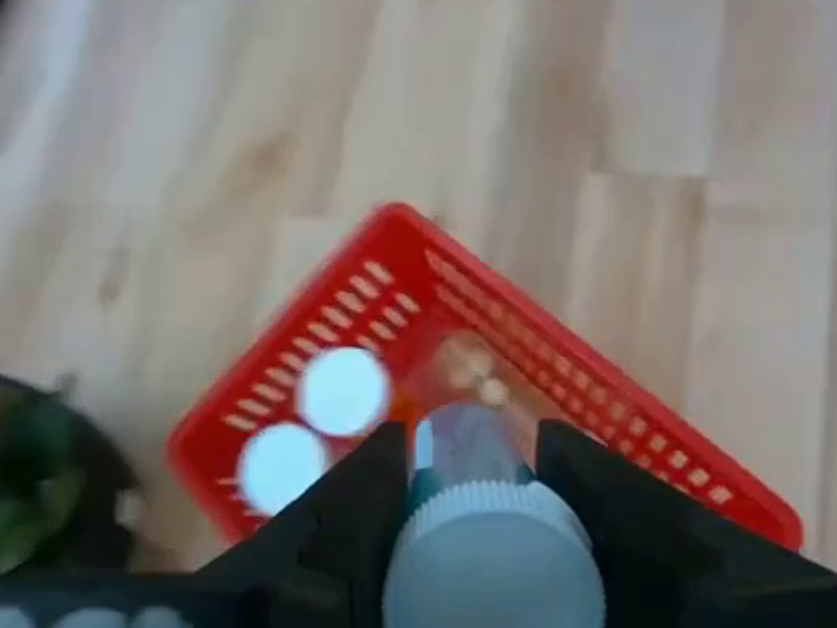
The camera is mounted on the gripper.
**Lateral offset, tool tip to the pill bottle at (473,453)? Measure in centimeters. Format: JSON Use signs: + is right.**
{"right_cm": -0.3}

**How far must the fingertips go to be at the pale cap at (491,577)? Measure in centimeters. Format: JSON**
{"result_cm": 4.0}

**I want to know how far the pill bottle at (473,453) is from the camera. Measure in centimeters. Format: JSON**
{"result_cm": 8.8}

